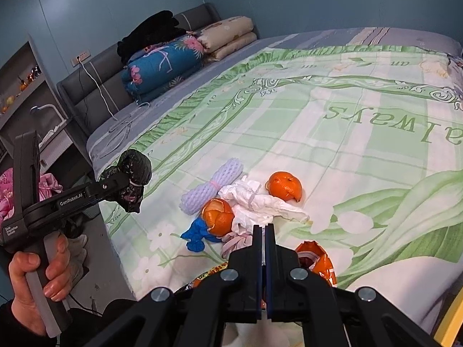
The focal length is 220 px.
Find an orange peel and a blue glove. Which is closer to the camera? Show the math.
Orange peel: at (220, 215), depth ≈ 31.3 cm
Blue glove: at (197, 233), depth ≈ 34.6 cm
Compare the depths: 31.3 < 34.6
Answer: orange peel
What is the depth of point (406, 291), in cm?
19.0
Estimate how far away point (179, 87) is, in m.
1.378
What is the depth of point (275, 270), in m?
0.089
